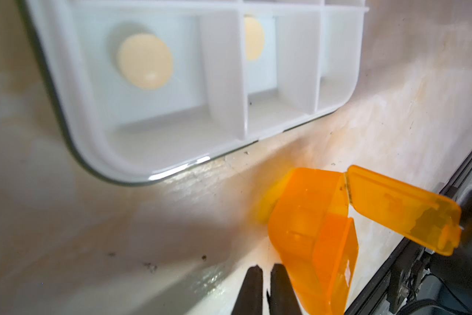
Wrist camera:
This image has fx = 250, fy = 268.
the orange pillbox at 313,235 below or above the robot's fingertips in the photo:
above
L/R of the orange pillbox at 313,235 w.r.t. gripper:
right
